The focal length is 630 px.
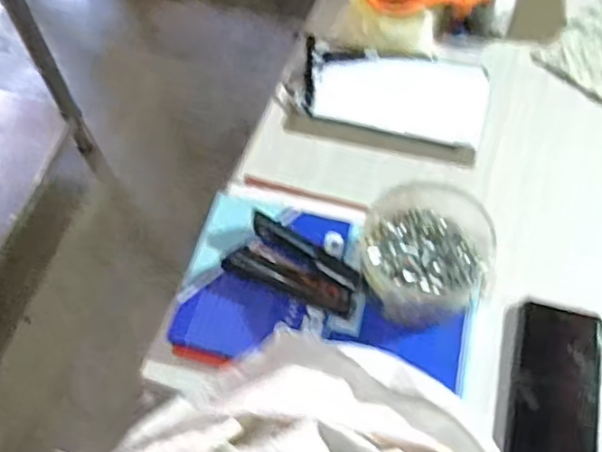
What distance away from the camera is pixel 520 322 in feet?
2.017

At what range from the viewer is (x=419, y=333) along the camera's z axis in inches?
23.41

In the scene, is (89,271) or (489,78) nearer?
(489,78)

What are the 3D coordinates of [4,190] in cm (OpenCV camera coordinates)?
(-77.2, -9.3, 164.5)

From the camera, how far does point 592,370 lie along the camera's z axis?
58.8 cm

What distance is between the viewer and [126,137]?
76.41 inches

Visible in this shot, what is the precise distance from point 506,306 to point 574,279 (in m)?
0.080

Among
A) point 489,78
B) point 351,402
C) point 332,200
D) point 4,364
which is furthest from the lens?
point 4,364

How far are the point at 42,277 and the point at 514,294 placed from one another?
1366 mm

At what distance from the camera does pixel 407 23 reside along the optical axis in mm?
791

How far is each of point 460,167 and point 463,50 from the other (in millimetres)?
193

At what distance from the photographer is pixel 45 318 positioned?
63.41 inches

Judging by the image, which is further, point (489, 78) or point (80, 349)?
point (80, 349)

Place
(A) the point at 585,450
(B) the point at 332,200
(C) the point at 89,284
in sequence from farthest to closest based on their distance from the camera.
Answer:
(C) the point at 89,284
(B) the point at 332,200
(A) the point at 585,450

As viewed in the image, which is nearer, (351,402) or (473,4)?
(351,402)

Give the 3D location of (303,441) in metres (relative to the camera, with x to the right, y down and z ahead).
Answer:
(0.001, 0.143, 0.418)

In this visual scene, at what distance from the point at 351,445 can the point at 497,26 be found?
1.866 ft

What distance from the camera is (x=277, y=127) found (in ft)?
2.433

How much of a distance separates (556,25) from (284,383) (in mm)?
616

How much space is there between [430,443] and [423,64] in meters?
0.512

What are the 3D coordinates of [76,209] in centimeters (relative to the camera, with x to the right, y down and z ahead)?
(-62.6, -4.7, 175.9)

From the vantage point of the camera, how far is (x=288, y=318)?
1.977ft

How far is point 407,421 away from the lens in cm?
45.5
